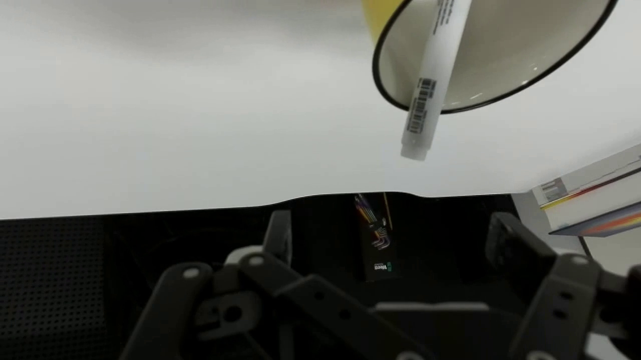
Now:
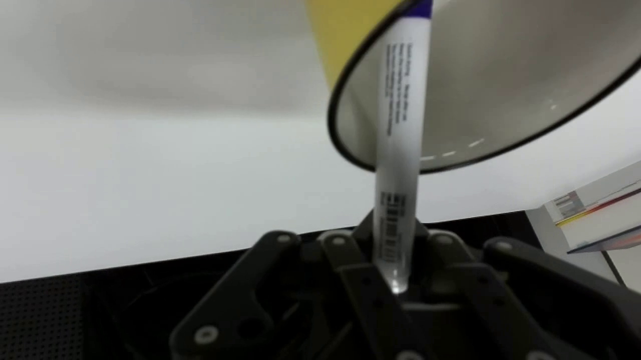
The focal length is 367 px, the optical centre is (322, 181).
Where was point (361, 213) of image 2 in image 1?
[370, 177]
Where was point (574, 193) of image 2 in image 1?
[559, 179]
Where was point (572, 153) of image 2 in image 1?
[561, 137]
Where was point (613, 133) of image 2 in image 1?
[598, 121]
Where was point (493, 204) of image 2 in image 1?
[486, 183]
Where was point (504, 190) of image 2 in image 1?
[498, 168]
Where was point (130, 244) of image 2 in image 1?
[167, 184]
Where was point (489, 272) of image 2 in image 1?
on the gripper
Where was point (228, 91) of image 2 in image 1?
[285, 44]
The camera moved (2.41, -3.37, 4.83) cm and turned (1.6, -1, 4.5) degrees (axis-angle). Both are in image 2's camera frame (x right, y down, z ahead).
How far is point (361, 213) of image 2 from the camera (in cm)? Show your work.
In image 1: (370, 177)
Lens distortion: small
Without the rotation = (370, 177) rotated by (-1.6, 1, -4.5) degrees = (376, 183)
Parallax in y = 183 − 213 = -30 px
Pixels from centre = 183 − 181 = 2 px
Depth = (focal length × move down − pixels from centre × move ahead) ÷ parallax = (367 × (-3.37) − 2 × 4.83) ÷ (-30) = (-1236.79 − 9.66) ÷ (-30) = -1246.45 ÷ (-30) = 41.5 cm
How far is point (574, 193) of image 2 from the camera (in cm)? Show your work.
In image 1: (559, 179)
Lens distortion: small
Without the rotation = (559, 179) rotated by (-1.6, 1, -4.5) degrees = (568, 170)
Parallax in y = 170 − 193 = -23 px
Pixels from centre = 170 − 181 = -11 px
Depth = (focal length × move down − pixels from centre × move ahead) ÷ parallax = (367 × (-3.37) − (-11) × 4.83) ÷ (-23) = (-1236.79 − (-53.13)) ÷ (-23) = -1183.66 ÷ (-23) = 51.5 cm
